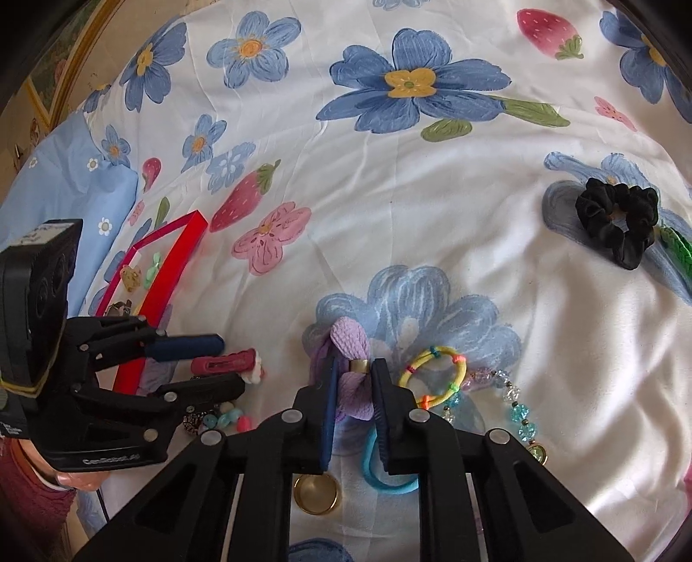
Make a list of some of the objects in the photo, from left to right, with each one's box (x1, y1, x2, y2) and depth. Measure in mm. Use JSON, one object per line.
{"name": "green hair clip", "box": [143, 252, 162, 290], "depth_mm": 277}
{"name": "colorful beaded bracelet", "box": [183, 402, 252, 435], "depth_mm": 135}
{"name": "gold ring", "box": [293, 473, 341, 515], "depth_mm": 97}
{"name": "blue hair tie", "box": [362, 426, 419, 495], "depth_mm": 90}
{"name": "yellow beaded hair tie", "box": [398, 346, 467, 410], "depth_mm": 101}
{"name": "colorful beaded bracelet", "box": [491, 370, 548, 465], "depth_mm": 82}

